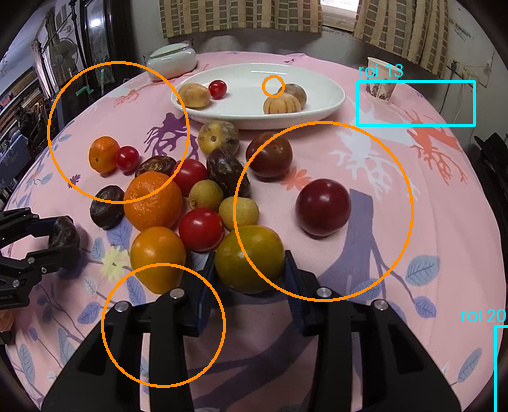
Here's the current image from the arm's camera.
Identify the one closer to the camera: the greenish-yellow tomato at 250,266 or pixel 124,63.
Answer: Between the greenish-yellow tomato at 250,266 and pixel 124,63, the one closer to the camera is the greenish-yellow tomato at 250,266.
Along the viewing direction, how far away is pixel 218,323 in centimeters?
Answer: The depth of pixel 218,323 is 10.4 centimetres.
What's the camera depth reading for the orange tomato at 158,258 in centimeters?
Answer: The depth of the orange tomato at 158,258 is 9.9 centimetres.
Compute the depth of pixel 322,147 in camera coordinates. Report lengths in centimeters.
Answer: Pixel 322,147 is at a depth of 19.7 centimetres.
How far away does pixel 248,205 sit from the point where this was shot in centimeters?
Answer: From the lens, pixel 248,205 is about 13.1 centimetres away.
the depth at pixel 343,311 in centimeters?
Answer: The camera depth at pixel 343,311 is 6.4 centimetres.
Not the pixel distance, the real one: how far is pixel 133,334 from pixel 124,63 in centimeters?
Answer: The direct distance between pixel 133,334 and pixel 124,63 works out to 162.6 centimetres.
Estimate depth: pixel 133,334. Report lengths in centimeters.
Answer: The picture puts pixel 133,334 at a depth of 5.6 centimetres.
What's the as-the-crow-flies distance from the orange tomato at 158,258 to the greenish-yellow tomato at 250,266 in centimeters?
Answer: In the real scene, the orange tomato at 158,258 and the greenish-yellow tomato at 250,266 are separated by 5.3 centimetres, point to point.
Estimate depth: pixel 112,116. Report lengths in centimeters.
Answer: From the viewpoint of this photo, pixel 112,116 is 28.5 centimetres away.
